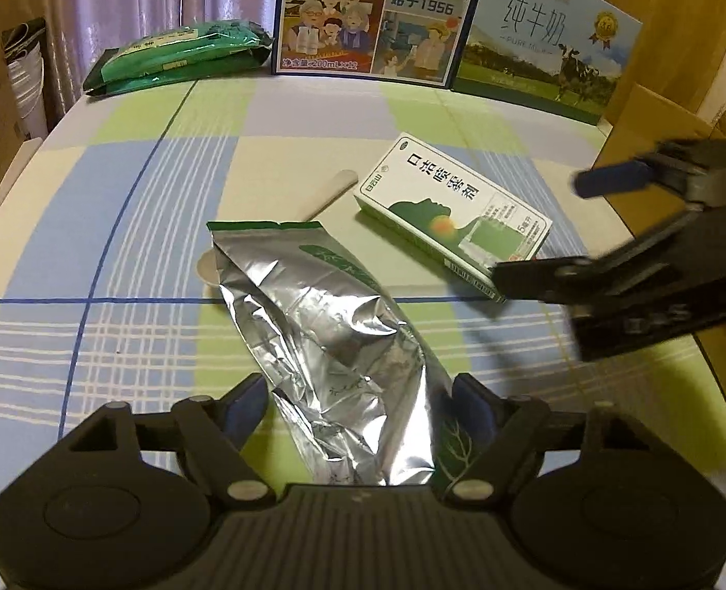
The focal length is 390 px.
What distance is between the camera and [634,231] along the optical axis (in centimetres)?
31.9

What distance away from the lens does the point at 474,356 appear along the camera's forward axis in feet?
0.688

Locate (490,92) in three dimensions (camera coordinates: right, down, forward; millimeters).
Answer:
(170, -269, 444)

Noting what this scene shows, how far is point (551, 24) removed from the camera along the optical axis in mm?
360

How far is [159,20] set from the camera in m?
0.921

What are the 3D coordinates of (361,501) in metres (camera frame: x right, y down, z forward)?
(0.000, 0.035, 0.059)

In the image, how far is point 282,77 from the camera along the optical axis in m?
0.388

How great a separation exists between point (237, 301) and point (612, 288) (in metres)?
0.151

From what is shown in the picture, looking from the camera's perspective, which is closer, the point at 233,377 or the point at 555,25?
the point at 233,377

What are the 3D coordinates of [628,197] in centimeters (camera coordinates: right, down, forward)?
(27.3, -9.8, 31.9)

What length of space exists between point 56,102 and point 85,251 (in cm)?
138.1

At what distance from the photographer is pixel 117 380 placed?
162mm

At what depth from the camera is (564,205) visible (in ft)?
1.060

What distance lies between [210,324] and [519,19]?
0.477 m

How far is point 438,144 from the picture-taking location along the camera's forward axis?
0.343 m

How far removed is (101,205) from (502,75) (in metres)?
0.477

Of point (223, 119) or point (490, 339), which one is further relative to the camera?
point (223, 119)

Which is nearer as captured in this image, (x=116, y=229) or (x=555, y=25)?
(x=116, y=229)

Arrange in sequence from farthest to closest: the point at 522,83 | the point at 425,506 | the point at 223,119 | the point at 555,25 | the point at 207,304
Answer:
1. the point at 522,83
2. the point at 555,25
3. the point at 223,119
4. the point at 207,304
5. the point at 425,506

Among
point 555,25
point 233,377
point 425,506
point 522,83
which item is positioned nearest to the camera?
point 425,506

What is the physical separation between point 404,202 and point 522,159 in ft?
0.699

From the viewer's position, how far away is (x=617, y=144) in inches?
12.55

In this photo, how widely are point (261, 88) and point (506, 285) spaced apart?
0.342 metres
